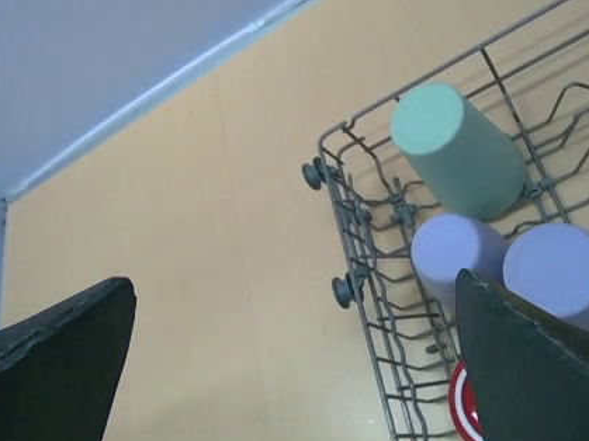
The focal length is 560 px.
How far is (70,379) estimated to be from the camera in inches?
4.54

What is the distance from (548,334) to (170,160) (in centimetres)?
73.4

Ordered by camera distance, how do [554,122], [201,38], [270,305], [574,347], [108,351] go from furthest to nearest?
[201,38] > [270,305] > [554,122] > [108,351] > [574,347]

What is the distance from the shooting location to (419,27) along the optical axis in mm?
615

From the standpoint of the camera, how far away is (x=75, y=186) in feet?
2.970

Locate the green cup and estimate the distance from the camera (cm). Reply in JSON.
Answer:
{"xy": [457, 149], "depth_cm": 40.7}

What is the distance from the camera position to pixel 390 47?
63.1cm

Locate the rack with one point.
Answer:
(373, 311)

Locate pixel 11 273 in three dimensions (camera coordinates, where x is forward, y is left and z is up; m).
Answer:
(0.933, 0.469, -0.087)

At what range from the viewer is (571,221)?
462mm

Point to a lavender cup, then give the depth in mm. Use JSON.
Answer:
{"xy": [570, 280], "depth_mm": 324}

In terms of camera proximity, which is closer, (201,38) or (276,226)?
(276,226)

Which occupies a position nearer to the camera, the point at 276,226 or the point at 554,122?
the point at 554,122

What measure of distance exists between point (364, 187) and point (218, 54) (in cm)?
34.9

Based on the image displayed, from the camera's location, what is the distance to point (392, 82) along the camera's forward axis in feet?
2.014

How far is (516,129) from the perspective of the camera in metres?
0.515

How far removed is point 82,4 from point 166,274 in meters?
0.364

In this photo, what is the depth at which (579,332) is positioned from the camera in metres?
0.096

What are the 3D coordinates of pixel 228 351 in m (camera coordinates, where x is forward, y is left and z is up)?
(0.627, 0.074, -0.147)

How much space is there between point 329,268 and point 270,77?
0.933 ft
